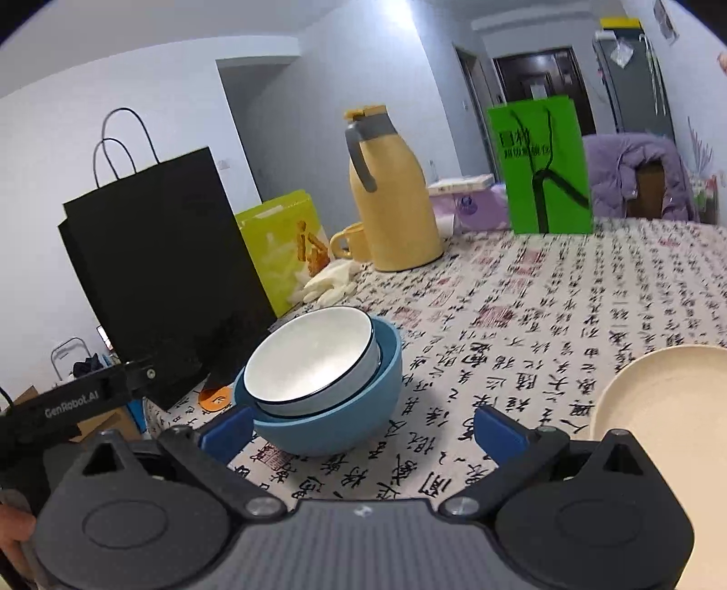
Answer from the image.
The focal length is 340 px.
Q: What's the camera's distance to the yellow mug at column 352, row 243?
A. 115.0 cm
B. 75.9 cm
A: B
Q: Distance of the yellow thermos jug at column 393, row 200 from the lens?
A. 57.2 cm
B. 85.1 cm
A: A
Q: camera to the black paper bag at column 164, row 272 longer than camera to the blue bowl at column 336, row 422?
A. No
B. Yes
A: B
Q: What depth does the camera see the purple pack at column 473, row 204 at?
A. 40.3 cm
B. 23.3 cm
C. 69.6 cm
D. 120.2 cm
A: C
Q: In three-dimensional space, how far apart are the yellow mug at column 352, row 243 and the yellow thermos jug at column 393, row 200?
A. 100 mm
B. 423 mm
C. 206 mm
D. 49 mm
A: C
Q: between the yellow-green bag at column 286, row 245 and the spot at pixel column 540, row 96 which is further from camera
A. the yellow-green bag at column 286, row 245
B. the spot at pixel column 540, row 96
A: B
